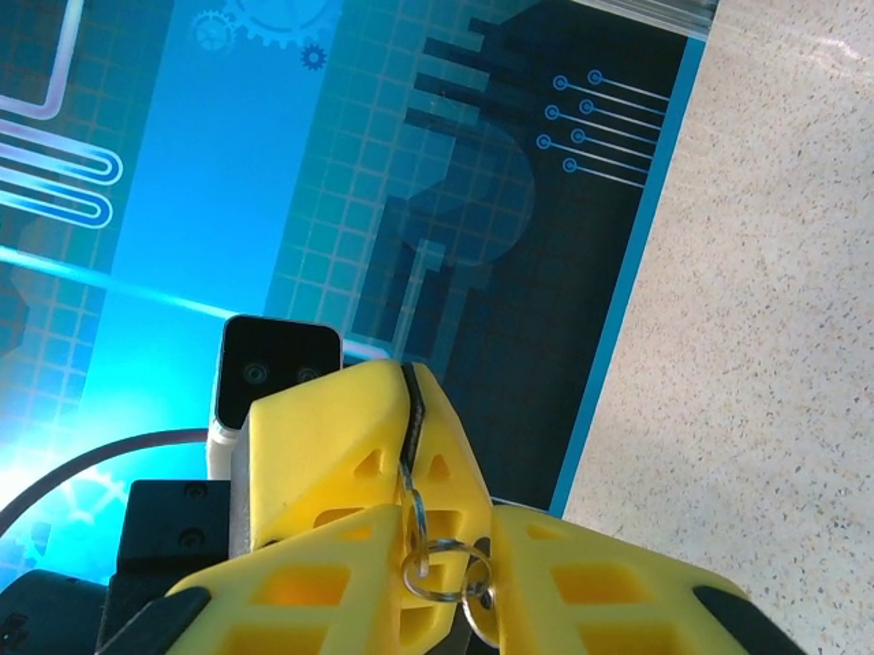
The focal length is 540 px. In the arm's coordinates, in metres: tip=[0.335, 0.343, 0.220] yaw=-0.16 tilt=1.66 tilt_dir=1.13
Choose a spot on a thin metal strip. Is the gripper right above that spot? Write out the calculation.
Thin metal strip: pixel (417, 512)
Where the gripper would land: (447, 531)
Error right in the picture ≈ 0.002 m
Error up in the picture ≈ 0.000 m
Picture right, in the arm's axes = (cos(yaw), sin(yaw)) = (cos(-0.16), sin(-0.16)) = (0.987, -0.159)
Picture up, in the arm's axes = (-sin(yaw), cos(yaw)) = (0.159, 0.987)
Move = error right × picture right + error up × picture up = 0.002 × (0.987, -0.159) + 0.000 × (0.159, 0.987) = (0.002, 0.000) m
Target = tip + move = (0.335, 0.343) + (0.002, 0.000) = (0.337, 0.343) m
Length of the move = √(0.002² + 0.000²) = 0.002 m
Lined up (within 0.02 m)? 0.002 < 0.02, so yes
